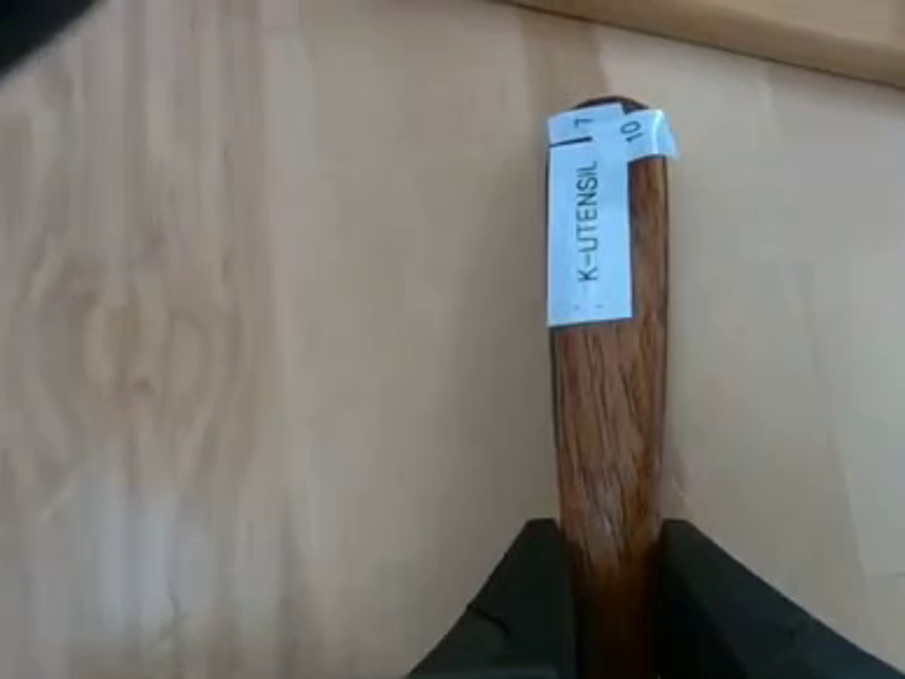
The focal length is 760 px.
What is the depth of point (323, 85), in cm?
12.4
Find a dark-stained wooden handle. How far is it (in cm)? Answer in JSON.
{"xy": [602, 353], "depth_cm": 10.4}
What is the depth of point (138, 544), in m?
0.107
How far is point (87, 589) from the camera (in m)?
0.105
